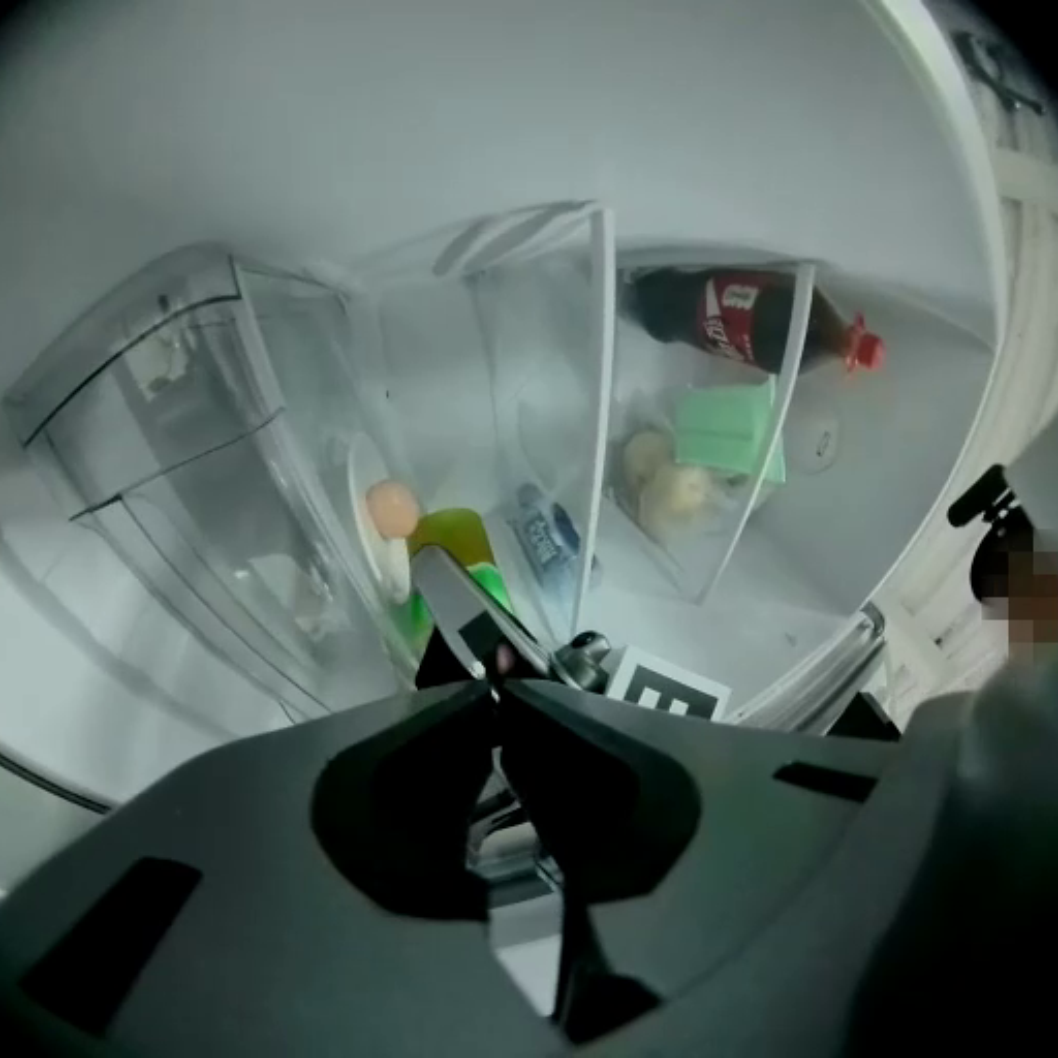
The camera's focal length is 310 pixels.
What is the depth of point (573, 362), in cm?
42.0
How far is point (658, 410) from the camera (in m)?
0.475
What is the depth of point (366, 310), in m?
0.312
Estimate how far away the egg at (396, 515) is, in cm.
25.7
